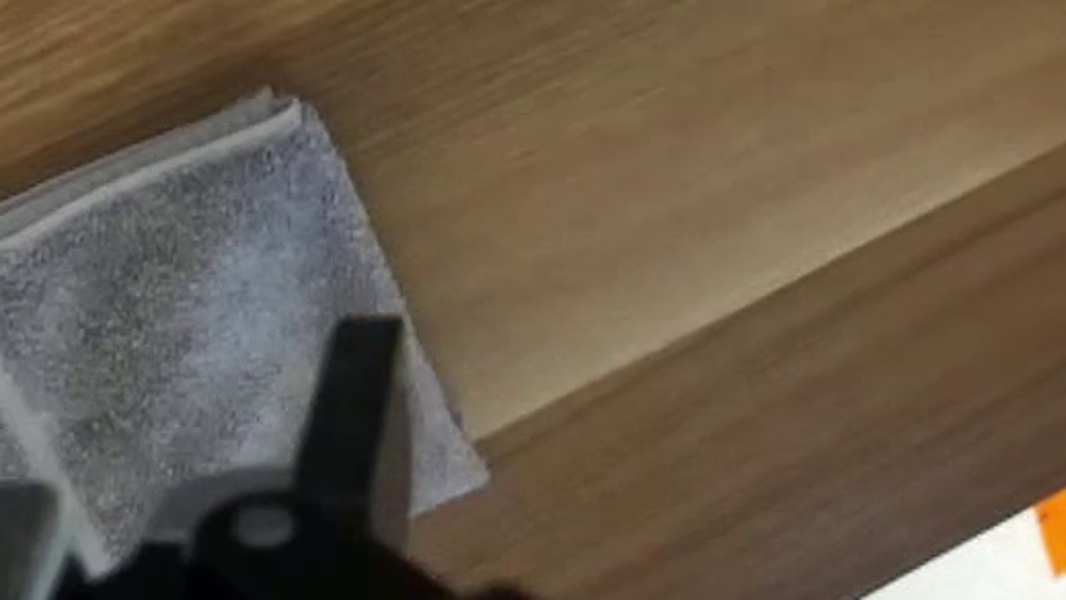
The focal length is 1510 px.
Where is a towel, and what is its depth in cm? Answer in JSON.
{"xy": [155, 313], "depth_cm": 48.6}
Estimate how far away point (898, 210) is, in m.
0.585
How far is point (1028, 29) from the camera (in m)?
0.573
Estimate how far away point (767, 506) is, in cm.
61.4
